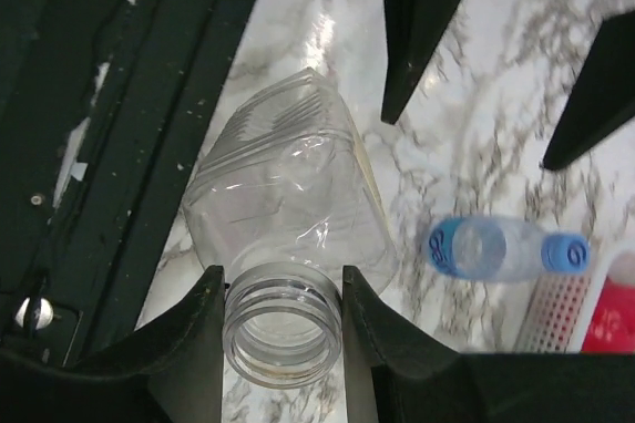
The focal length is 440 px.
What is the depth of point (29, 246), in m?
0.371
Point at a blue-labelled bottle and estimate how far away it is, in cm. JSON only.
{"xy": [497, 249], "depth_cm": 37.0}
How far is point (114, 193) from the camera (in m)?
0.391
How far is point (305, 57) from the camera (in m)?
0.431
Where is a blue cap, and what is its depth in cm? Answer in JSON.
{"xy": [565, 251], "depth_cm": 32.2}
